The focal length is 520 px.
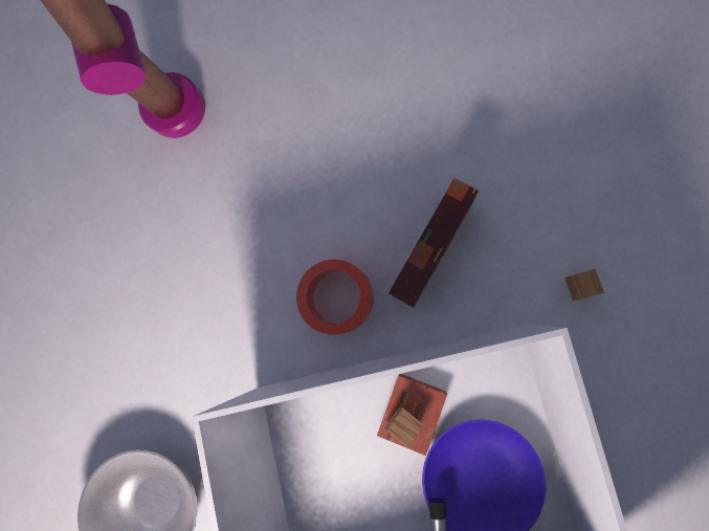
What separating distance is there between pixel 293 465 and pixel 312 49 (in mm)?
633

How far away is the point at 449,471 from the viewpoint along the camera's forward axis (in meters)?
0.724

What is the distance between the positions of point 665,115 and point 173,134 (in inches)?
29.14

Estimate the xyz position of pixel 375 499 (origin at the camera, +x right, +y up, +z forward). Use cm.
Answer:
(3.0, -32.6, 73.7)

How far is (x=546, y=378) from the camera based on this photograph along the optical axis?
2.141 feet

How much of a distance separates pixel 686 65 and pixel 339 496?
80.1 centimetres

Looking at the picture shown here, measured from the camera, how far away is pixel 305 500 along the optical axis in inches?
29.52

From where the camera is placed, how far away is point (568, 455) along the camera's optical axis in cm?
64.0

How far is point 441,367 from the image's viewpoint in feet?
2.436

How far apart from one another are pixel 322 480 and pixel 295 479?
0.038 m

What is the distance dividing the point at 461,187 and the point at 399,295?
0.533ft

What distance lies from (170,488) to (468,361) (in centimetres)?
47.1

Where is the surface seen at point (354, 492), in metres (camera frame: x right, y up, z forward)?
(0.000, -0.319, 0.742)

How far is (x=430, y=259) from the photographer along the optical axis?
0.669 metres

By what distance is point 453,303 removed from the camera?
29.59 inches

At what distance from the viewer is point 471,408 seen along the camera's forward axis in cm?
73.2

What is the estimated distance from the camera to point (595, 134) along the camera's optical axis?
2.455 feet

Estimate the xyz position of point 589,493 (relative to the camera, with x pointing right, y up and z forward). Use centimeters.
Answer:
(26.2, -25.5, 58.3)
